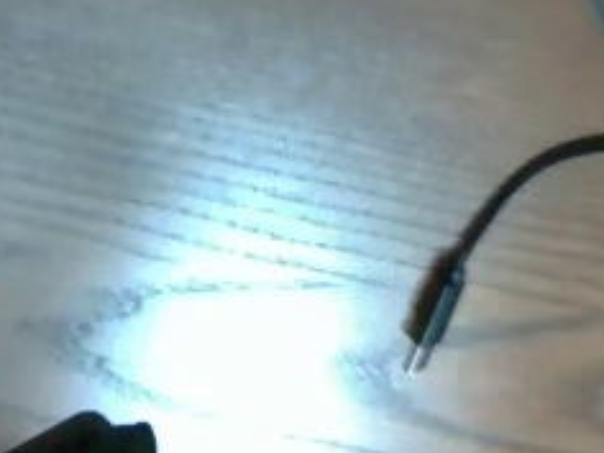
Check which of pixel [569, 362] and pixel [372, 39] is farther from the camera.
Pixel [569, 362].
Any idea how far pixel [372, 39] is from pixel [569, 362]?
0.165 m.
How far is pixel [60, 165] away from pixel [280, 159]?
0.070 m.
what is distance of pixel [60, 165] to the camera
0.297 m.
